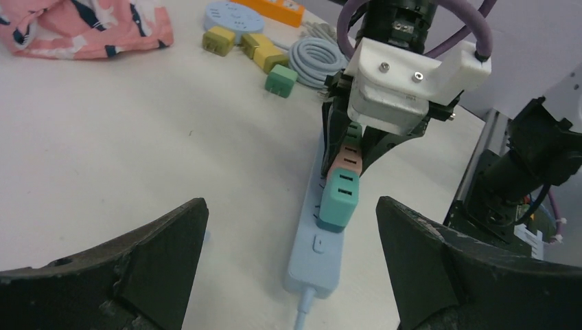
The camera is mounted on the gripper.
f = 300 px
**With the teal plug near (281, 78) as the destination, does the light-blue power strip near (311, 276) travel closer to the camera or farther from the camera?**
farther

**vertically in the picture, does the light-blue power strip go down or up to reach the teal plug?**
up

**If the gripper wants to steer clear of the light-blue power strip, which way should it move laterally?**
left

